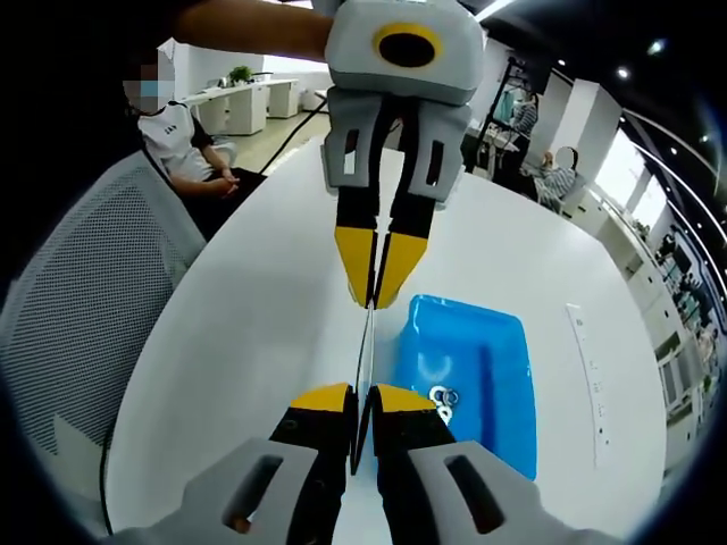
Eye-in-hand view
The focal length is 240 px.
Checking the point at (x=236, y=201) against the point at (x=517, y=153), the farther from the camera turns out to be the point at (x=517, y=153).
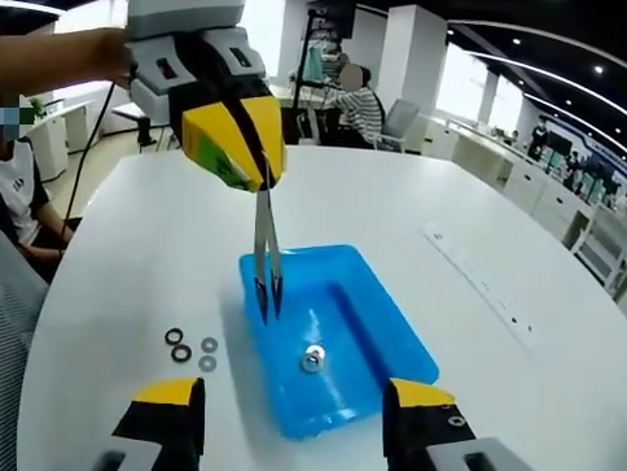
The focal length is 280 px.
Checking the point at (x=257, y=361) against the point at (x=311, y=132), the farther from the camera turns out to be the point at (x=311, y=132).
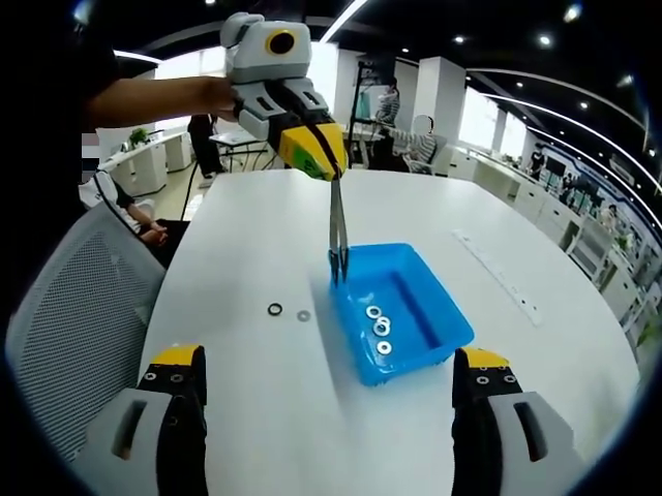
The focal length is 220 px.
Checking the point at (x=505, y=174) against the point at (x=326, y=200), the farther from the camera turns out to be the point at (x=505, y=174).
